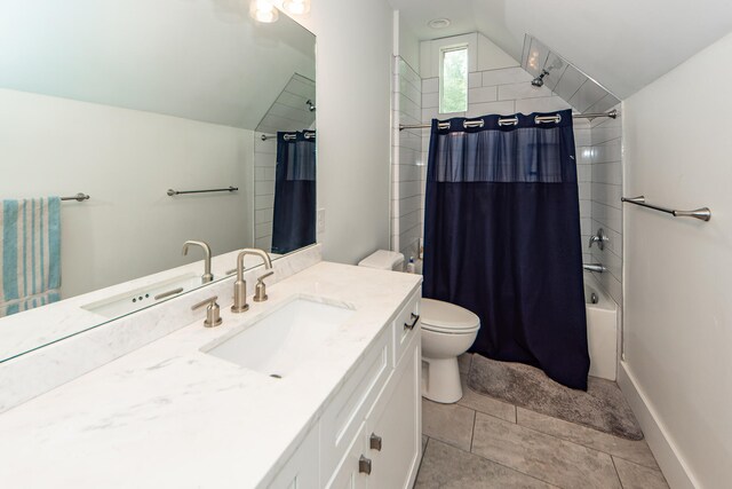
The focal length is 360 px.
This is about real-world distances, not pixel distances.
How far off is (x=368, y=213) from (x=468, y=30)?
1.84 meters

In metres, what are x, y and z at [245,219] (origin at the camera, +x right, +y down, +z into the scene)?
(-0.43, -0.09, 1.29)

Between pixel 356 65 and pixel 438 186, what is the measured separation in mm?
978

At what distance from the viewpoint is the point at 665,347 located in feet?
5.11

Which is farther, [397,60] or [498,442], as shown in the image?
[397,60]

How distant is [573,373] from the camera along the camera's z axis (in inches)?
85.5

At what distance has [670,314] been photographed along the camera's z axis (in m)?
1.50

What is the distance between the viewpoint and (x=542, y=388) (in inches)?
84.4

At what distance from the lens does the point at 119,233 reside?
0.88 m

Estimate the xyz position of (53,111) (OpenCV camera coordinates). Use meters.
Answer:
(-0.64, -0.27, 0.74)

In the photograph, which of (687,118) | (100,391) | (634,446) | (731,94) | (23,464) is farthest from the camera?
(634,446)

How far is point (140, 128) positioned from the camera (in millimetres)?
910

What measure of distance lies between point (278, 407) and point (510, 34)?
8.93ft

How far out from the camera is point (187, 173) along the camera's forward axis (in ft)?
3.42

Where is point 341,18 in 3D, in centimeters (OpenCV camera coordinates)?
(-13, -117, 188)

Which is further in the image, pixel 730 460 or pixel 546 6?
pixel 546 6

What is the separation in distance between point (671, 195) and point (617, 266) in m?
0.84

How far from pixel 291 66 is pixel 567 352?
221cm

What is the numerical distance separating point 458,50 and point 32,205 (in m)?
3.26

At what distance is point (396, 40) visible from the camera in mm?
2604

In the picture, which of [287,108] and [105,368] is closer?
[105,368]

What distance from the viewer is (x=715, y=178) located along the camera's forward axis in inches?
46.2

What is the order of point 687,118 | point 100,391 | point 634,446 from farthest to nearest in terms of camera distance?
point 634,446
point 687,118
point 100,391
